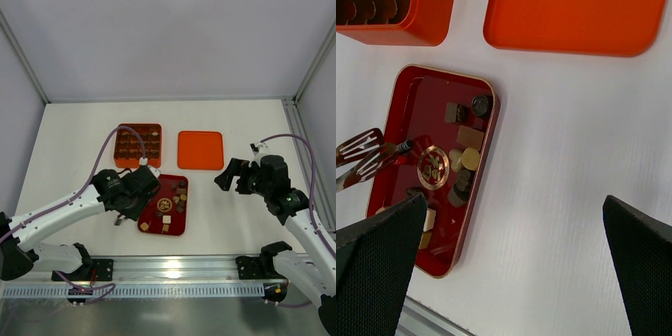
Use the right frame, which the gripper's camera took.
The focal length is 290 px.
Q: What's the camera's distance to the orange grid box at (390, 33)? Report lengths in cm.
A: The depth of the orange grid box at (390, 33) is 36.1 cm.
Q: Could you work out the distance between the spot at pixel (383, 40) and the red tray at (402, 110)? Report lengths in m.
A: The segment joining the spot at pixel (383, 40) and the red tray at (402, 110) has a length of 0.100 m.
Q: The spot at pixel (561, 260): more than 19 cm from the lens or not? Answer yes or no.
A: Yes.
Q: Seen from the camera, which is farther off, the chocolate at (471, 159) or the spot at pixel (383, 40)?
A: Out of the chocolate at (471, 159) and the spot at pixel (383, 40), the one further from the camera is the spot at pixel (383, 40).
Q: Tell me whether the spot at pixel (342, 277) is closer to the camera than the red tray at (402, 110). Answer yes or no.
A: Yes.
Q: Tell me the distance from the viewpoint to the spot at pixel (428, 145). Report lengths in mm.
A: The distance from the camera to the spot at pixel (428, 145) is 384 mm.
